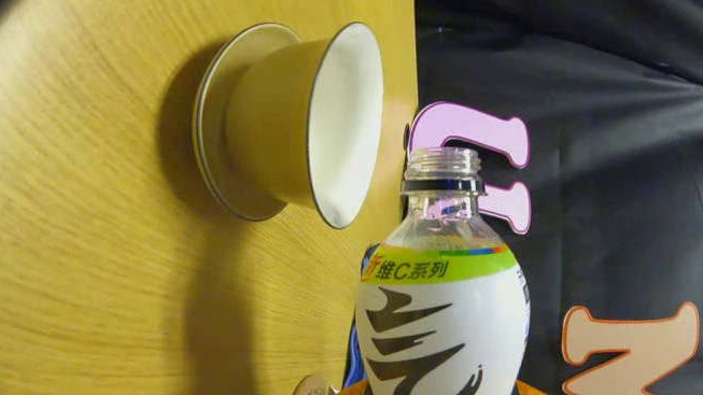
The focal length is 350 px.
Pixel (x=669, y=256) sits 44 cm from the camera.
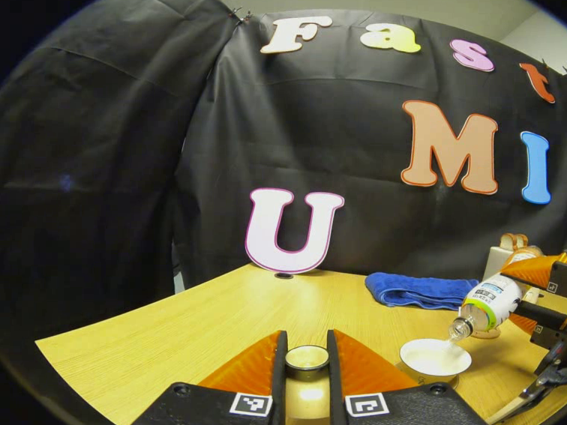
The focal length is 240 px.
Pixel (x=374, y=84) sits 70 cm from the camera.
